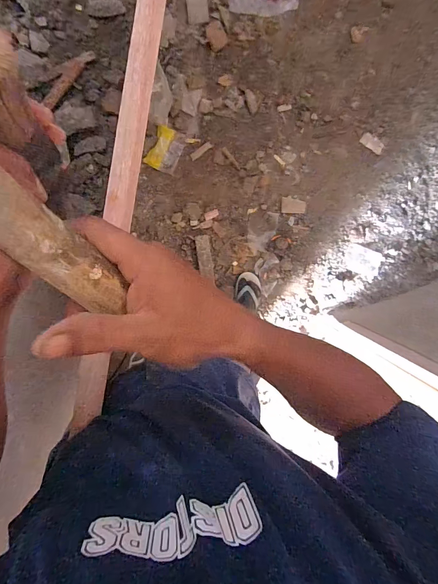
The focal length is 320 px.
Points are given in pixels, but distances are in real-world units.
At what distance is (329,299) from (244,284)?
0.333 m

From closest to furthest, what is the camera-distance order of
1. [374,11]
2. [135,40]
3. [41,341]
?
[41,341]
[135,40]
[374,11]

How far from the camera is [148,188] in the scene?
1190 millimetres

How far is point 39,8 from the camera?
1.051 m

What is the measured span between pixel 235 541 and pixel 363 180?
126.6 centimetres

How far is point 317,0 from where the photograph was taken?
111.7 centimetres

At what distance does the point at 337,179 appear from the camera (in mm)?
1211

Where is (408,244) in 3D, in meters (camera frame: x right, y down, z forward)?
(0.733, -0.186, 1.212)

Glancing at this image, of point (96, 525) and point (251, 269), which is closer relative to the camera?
point (96, 525)

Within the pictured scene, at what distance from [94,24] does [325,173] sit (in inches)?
37.44

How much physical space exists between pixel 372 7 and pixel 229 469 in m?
1.529

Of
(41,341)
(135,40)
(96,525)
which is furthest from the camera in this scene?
(135,40)

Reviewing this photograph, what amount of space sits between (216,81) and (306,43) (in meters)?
0.357

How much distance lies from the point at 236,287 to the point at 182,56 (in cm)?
86.8

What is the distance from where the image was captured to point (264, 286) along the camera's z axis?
124.4 cm

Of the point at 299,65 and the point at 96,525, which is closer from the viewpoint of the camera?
the point at 96,525

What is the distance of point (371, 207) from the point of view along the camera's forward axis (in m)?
1.210

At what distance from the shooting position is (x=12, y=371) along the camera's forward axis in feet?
2.066

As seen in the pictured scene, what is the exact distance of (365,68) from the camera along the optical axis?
3.717ft

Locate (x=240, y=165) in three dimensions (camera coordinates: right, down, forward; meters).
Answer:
(0.083, -0.477, 1.200)

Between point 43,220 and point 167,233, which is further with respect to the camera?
point 167,233

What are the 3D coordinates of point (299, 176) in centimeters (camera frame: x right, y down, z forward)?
(30.7, -44.5, 120.9)

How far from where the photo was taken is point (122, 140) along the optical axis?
1.322 feet
